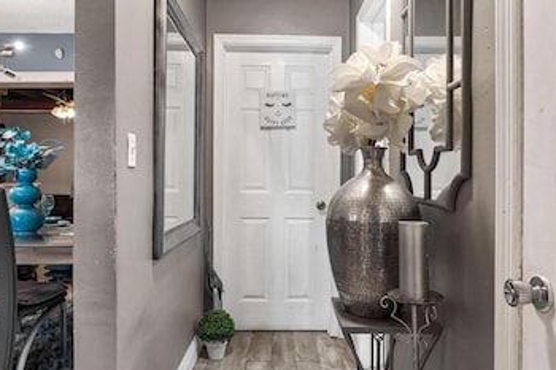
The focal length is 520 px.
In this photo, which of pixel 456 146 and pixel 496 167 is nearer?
pixel 496 167

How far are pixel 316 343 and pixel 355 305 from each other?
6.87 feet

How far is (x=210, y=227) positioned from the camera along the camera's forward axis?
11.8 feet

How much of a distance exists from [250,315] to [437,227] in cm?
235

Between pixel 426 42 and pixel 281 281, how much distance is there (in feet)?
7.79

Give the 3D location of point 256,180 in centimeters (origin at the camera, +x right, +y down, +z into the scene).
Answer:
(-15, -4, 368)

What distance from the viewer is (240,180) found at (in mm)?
3674

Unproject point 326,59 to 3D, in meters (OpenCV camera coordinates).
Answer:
(0.34, -0.88, 3.62)

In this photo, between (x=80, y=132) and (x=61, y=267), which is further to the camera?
(x=61, y=267)

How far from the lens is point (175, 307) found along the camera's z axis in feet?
8.61

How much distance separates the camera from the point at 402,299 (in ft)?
4.15

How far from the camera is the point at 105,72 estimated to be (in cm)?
162

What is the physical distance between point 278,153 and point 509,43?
8.80 ft

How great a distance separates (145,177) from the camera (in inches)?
79.2

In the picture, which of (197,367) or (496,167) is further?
(197,367)

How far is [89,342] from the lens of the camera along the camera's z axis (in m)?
1.64

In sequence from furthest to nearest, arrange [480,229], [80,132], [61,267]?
[61,267], [80,132], [480,229]

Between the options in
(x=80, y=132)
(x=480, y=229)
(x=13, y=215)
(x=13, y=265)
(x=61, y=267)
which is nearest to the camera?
(x=480, y=229)

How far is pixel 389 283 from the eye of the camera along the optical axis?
1424 millimetres

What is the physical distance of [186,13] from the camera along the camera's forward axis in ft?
9.29

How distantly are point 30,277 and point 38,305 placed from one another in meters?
2.02

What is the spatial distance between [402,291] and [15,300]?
2103 millimetres

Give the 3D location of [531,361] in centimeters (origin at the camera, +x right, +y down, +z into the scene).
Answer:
(47, 32, 96)
